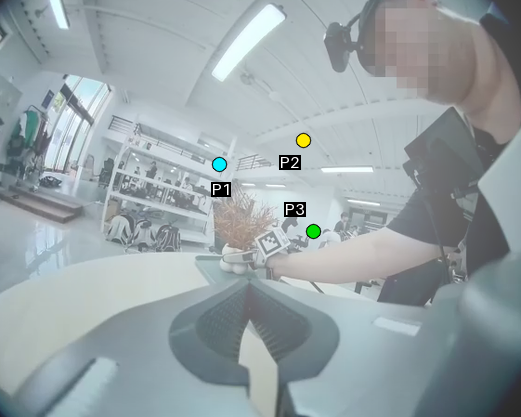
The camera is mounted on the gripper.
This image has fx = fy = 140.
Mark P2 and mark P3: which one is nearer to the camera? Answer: mark P2
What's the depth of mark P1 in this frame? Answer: around 3.10 m
